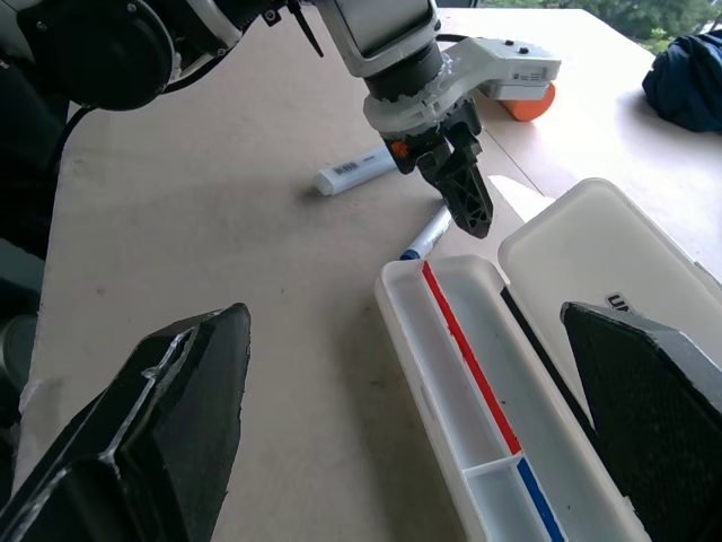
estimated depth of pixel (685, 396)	6.4 centimeters
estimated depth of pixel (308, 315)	27.4 centimeters
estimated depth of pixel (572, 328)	9.7 centimeters
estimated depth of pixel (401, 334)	25.9 centimeters
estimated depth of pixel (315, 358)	25.5 centimeters
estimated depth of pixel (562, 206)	26.5 centimeters
